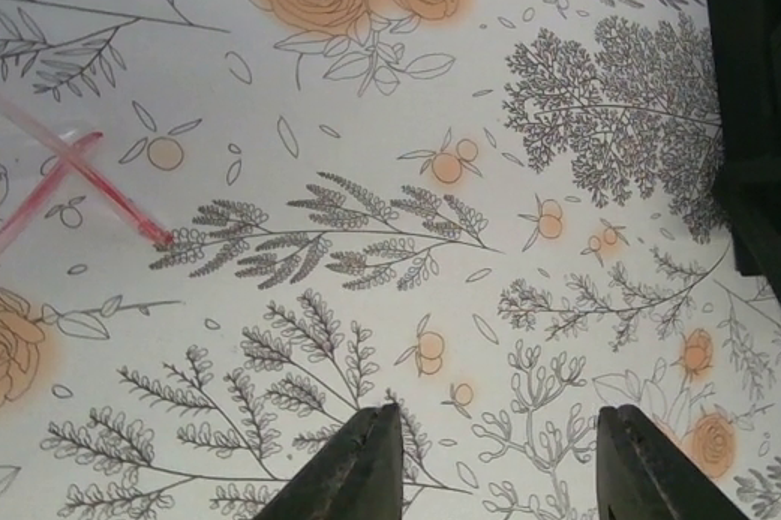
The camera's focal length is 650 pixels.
To get the sunglasses at 35,129 straight ahead of the gripper, up or down in its camera view?
Answer:
up
What's the horizontal offset of the sunglasses at 35,129 from the tool tip in this view in m?
Answer:
left by 0.12 m
Horizontal alignment with the case at 775,74 requires moving which way, left or right?
Answer:
right
How far is the case at 775,74 in front of your fingers, counting only the direction they point in m?
Answer:
0.22 m
From where this photo was taken, how far away is the sunglasses at 35,129 in m?
Answer:
0.16 m
